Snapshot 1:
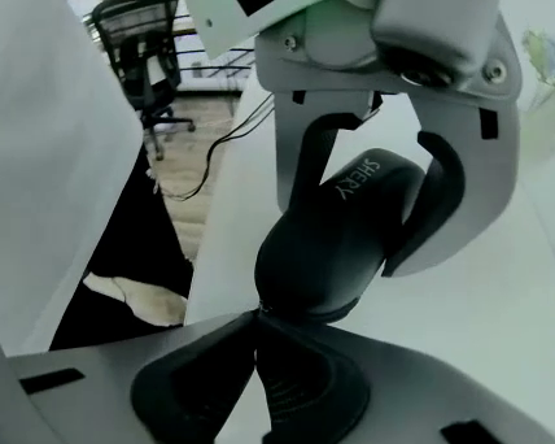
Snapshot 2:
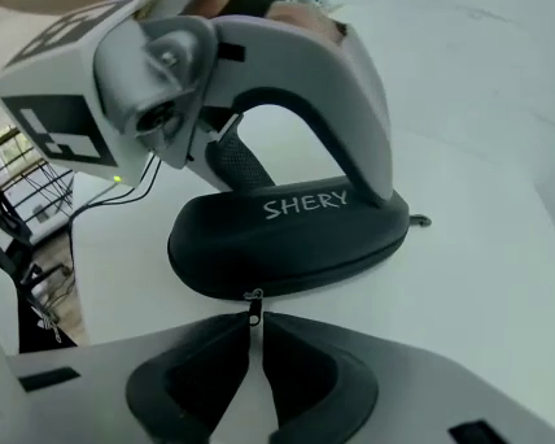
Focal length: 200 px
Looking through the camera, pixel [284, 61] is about 0.068 m away.
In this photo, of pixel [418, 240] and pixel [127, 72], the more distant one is pixel [418, 240].
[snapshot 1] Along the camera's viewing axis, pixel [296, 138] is 0.100 m out.
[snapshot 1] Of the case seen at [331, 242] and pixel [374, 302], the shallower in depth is the case seen at [331, 242].
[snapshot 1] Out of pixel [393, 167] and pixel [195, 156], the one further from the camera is pixel [195, 156].
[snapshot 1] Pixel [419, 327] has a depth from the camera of 0.131 m.
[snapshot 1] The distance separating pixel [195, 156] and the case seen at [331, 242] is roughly 1.416 m.
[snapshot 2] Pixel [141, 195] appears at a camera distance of 0.224 m.
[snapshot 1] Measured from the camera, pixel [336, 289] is 0.098 m away.
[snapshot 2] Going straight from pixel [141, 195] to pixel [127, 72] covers 0.208 m.
